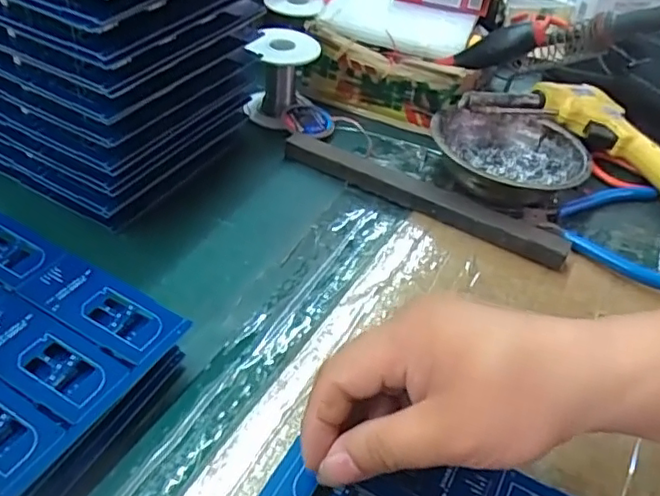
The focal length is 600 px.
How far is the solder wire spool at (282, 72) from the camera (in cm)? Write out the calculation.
Opposite edges: (282, 27), (282, 130)
Real span ≈ 9.1 cm
Span in pixels = 130 − 27 = 103 px
Distance from the camera = focal length × real span / span in pixels = 600 × 9.1 / 103 = 53.0 cm
